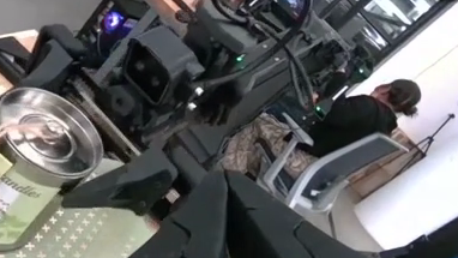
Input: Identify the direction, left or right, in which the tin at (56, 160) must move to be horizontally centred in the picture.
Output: right
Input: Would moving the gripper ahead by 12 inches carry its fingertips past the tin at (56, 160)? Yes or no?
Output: yes
